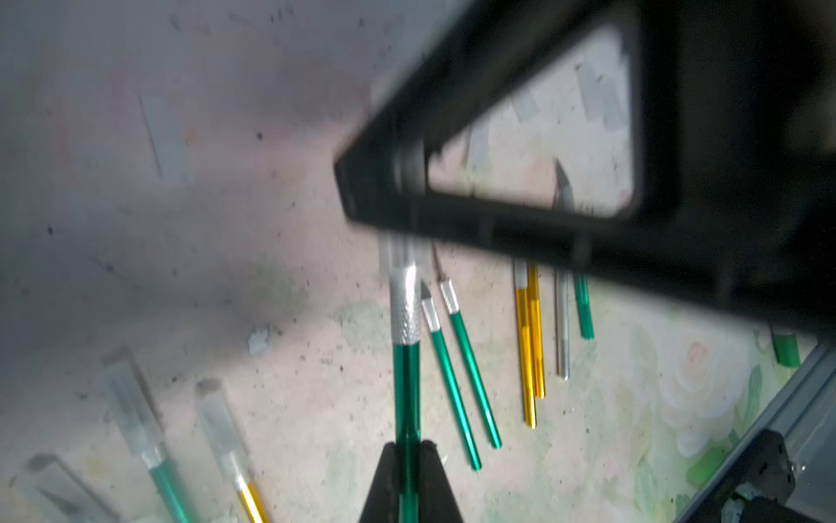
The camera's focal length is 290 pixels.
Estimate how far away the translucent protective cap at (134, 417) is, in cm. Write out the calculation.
Real size ~ 4.2 cm
Edges: (109, 364), (149, 449)
Size in the image = sqrt((149 - 109)**2 + (449 - 364)**2) = 94 px
Distance = focal length * real size / size in the image = 290 * 4.2 / 94 = 13.0 cm
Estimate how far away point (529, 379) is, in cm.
20.5
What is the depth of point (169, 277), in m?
0.14
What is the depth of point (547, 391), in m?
0.22
